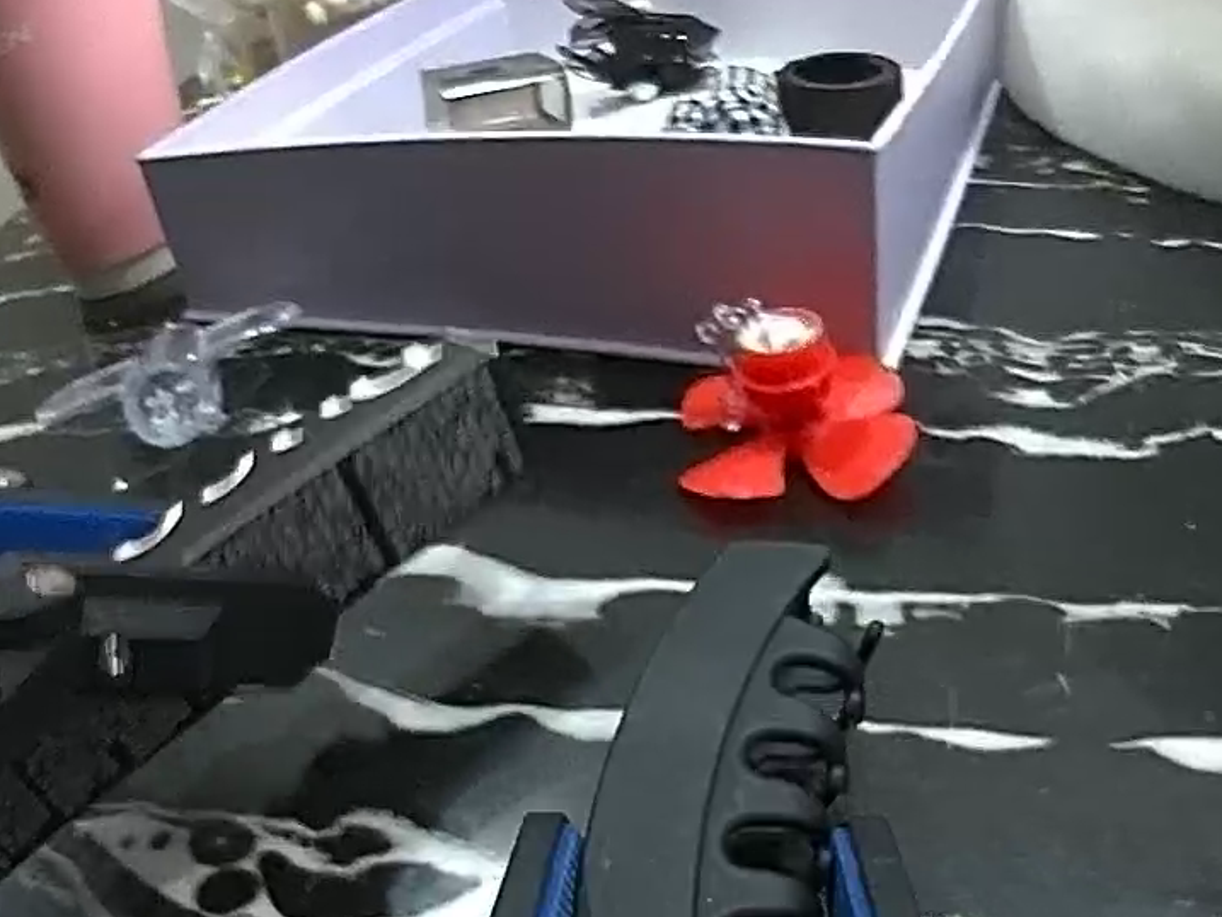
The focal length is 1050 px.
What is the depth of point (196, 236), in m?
0.277
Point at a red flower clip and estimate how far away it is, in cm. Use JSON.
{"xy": [789, 394], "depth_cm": 20.4}
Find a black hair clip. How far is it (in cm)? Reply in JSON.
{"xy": [646, 55], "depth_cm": 36.9}
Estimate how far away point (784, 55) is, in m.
0.397
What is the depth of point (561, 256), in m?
0.240
